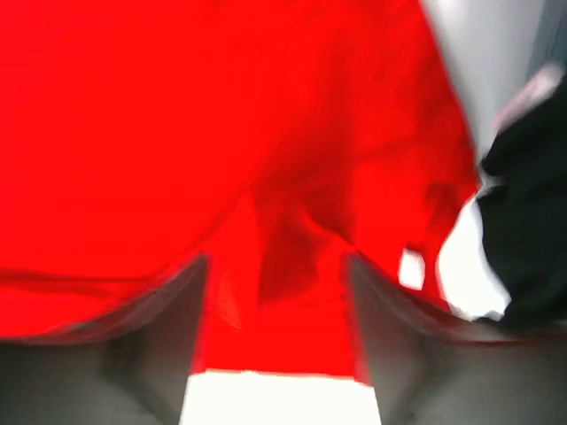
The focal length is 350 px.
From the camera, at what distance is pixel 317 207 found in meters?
0.265

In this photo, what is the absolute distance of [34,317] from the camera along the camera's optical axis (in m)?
0.307

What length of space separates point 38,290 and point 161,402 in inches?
11.09

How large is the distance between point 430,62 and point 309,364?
0.260 meters

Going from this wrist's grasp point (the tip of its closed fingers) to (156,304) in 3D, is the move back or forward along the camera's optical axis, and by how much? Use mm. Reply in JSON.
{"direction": "back", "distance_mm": 57}

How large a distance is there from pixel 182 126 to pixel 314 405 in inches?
11.09

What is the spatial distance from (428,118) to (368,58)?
0.058 m

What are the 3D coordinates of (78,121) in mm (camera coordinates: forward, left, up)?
(252, 150, 67)

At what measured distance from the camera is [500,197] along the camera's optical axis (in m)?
0.151

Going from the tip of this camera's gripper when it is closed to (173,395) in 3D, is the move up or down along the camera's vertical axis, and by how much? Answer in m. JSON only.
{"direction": "down", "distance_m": 0.031}

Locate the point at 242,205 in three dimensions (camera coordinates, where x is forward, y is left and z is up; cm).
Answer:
(27.1, 3.1, 0.6)

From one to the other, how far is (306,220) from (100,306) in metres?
0.198

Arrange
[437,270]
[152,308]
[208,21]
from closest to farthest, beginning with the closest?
1. [152,308]
2. [208,21]
3. [437,270]

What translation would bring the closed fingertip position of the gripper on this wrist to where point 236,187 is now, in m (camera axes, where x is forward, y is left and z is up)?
(0.118, 0.033, 0.041)

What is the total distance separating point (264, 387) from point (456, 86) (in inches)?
12.04

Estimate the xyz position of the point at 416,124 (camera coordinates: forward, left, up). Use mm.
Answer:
(241, -94, 62)

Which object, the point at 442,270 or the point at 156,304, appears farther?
the point at 442,270

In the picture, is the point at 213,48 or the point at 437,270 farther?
the point at 437,270

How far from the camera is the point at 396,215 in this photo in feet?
0.845

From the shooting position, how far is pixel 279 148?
255 mm

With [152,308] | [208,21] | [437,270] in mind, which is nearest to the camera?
[152,308]

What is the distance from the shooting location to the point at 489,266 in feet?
0.525

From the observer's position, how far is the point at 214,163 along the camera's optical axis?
261 millimetres

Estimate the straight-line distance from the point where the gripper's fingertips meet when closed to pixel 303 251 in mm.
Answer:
129

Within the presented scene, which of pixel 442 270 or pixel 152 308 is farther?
pixel 442 270

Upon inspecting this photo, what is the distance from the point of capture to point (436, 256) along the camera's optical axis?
0.262 m

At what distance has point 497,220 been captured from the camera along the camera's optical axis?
0.501 ft
